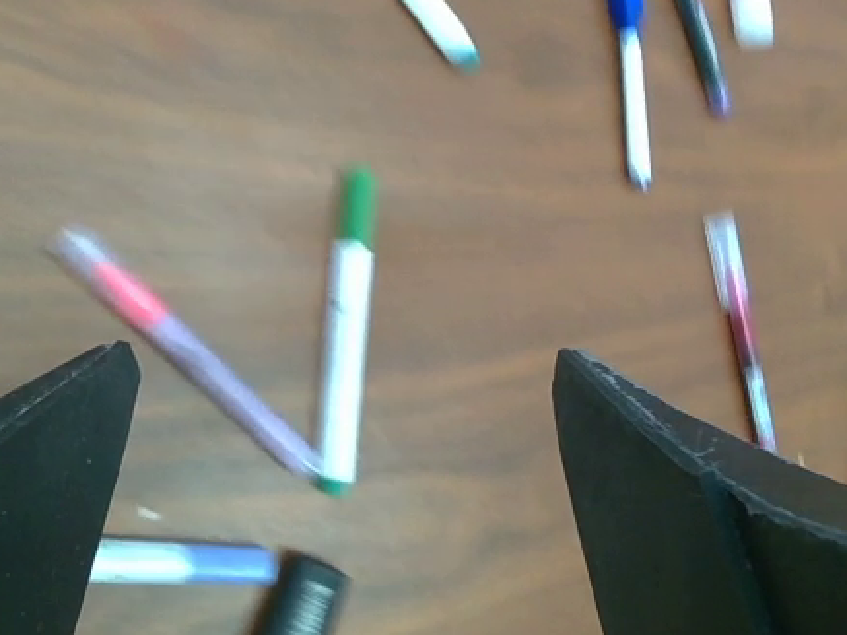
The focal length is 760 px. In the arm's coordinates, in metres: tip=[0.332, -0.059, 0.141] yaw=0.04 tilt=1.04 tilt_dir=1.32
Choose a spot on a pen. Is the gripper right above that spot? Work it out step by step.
Pen: at (74, 245)
Going straight down, the gripper lands at: (194, 350)
Error right in the picture ≈ -0.040 m
Error up in the picture ≈ 0.034 m
Picture right, in the arm's axes = (cos(yaw), sin(yaw)) = (cos(0.04), sin(0.04)) = (0.999, 0.040)
Picture up, in the arm's axes = (-sin(yaw), cos(yaw)) = (-0.040, 0.999)
Move = error right · picture right + error up · picture up = -0.040 · (0.999, 0.040) + 0.034 · (-0.040, 0.999) = (-0.041, 0.032) m
Target = tip + move = (0.332, -0.059) + (-0.041, 0.032) = (0.291, -0.027) m
Distance to move = √((-0.041)² + 0.032²) = 0.052 m
Lined up (within 0.02 m)? 0.052 ≥ 0.02, so no
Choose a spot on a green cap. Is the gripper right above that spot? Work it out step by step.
Green cap: at (360, 181)
Going straight down, the gripper lands at: (194, 350)
Error right in the picture ≈ 0.063 m
Error up in the picture ≈ 0.065 m
Picture right, in the arm's axes = (cos(yaw), sin(yaw)) = (cos(0.04), sin(0.04)) = (0.999, 0.040)
Picture up, in the arm's axes = (-sin(yaw), cos(yaw)) = (-0.040, 0.999)
Move = error right · picture right + error up · picture up = 0.063 · (0.999, 0.040) + 0.065 · (-0.040, 0.999) = (0.060, 0.067) m
Target = tip + move = (0.332, -0.059) + (0.060, 0.067) = (0.392, 0.008) m
Distance to move = √(0.060² + 0.067²) = 0.090 m
Lined up (within 0.02 m)? 0.090 ≥ 0.02, so no
